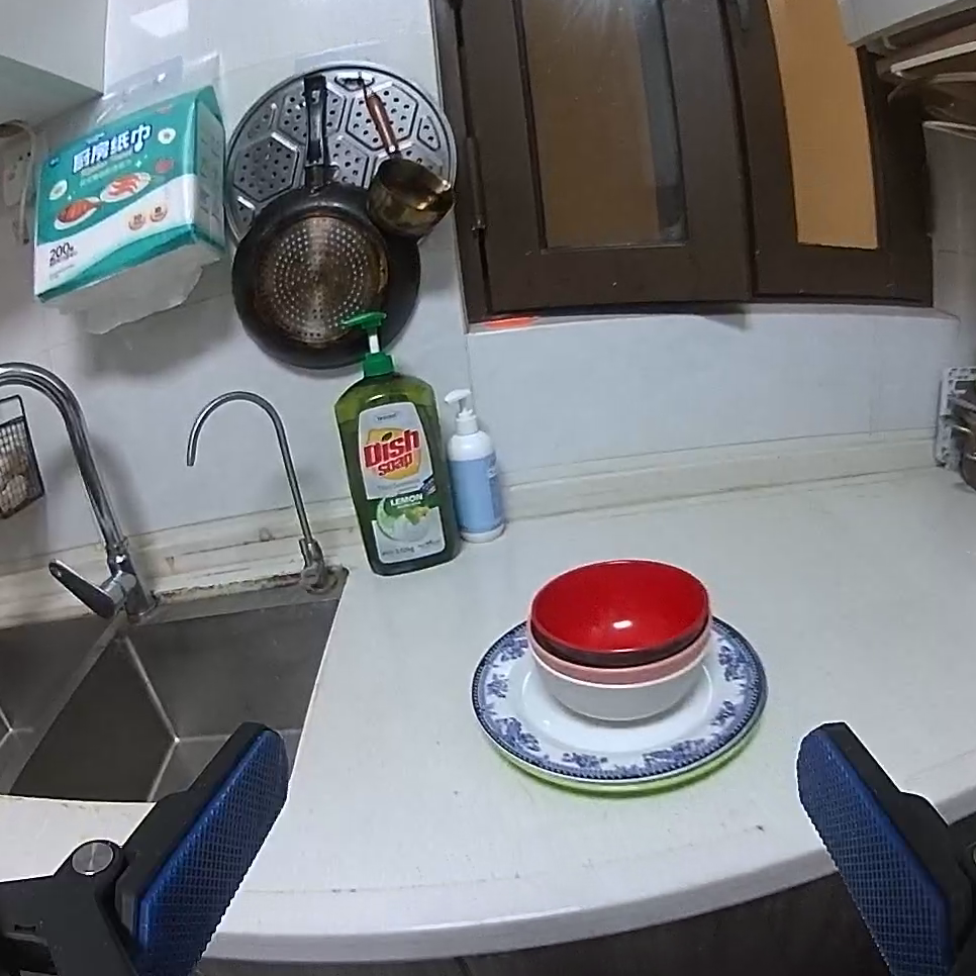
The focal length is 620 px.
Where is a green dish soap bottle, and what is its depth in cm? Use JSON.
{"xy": [389, 426], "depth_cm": 63.3}
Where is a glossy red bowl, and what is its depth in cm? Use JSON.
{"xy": [608, 613], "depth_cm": 46.0}
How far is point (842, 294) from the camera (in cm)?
81.1
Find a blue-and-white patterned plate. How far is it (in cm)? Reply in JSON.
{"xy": [569, 750], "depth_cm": 39.9}
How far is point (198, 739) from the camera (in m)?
0.757
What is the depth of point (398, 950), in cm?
30.5
